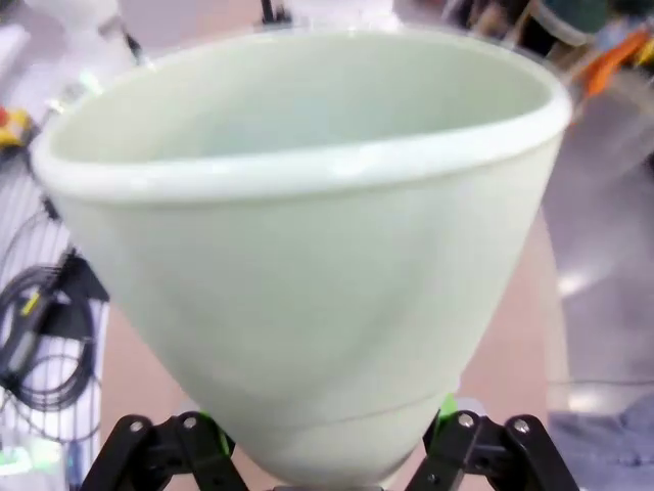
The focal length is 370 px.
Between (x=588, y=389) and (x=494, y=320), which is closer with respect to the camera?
(x=494, y=320)

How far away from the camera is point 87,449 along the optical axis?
428mm

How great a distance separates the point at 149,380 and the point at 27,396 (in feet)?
0.977

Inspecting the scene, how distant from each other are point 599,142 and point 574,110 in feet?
0.980

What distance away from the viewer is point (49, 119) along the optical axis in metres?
0.533

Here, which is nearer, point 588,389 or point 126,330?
point 126,330

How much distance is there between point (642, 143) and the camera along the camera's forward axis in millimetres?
2390

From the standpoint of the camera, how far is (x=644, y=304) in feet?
5.551

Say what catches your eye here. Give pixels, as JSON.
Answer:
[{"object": "cup", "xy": [306, 246]}]

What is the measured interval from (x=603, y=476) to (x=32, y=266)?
125.9 centimetres

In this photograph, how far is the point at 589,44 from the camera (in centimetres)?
131.2

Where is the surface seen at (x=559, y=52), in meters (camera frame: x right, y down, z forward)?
(1.233, -1.105, 1.500)

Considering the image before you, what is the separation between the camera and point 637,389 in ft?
4.877

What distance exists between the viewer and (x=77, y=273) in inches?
19.36

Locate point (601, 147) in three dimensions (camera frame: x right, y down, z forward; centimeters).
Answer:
(197.1, -80.6, 209.7)

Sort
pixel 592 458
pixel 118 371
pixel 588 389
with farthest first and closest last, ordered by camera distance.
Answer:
1. pixel 588 389
2. pixel 592 458
3. pixel 118 371

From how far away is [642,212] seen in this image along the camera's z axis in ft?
6.535

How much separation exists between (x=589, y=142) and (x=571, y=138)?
21.5 cm
